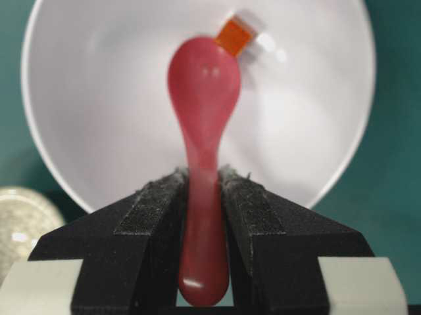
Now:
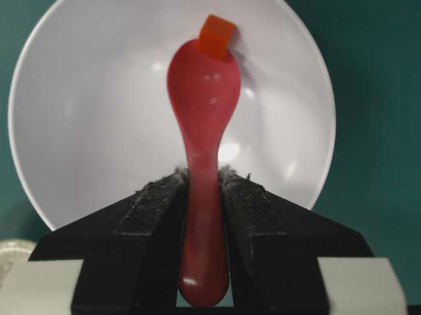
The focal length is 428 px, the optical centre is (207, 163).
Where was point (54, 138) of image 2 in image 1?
[68, 84]
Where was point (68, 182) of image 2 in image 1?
[79, 132]
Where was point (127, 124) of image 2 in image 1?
[145, 78]
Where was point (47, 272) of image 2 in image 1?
on the gripper
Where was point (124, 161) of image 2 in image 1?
[139, 117]
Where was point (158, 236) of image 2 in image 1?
on the gripper
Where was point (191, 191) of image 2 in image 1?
moved
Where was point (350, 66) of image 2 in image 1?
[388, 42]
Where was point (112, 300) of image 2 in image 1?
on the gripper
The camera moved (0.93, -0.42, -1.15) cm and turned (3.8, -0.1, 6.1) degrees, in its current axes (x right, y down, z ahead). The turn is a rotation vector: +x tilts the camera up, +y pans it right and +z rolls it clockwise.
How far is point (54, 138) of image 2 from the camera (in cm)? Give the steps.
Same point in image 1: (68, 84)
Lens distortion: small
With the camera's turn undone = (68, 84) rotated by (-3.8, 0.1, -6.1) degrees = (64, 128)
Parallax in x = 64 - 54 = 10 px
Pixels from centre = 64 - 207 = -143 px
Depth = (focal length × move right - pixels from centre × move ahead) / parallax = (428 × 0.93 - (-143) × (-1.15)) / 10 = (398.04 - 164.45) / 10 = 233.59 / 10 = 23.4 cm
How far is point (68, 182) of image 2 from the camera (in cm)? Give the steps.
Same point in image 1: (79, 132)
Lens distortion: small
With the camera's turn undone = (79, 132) rotated by (-3.8, 0.1, -6.1) degrees = (79, 174)
Parallax in x = 79 - 68 = 11 px
Pixels from centre = 79 - 207 = -128 px
Depth = (focal length × move right - pixels from centre × move ahead) / parallax = (428 × 0.93 - (-128) × (-1.15)) / 11 = (398.04 - 147.2) / 11 = 250.84 / 11 = 22.8 cm
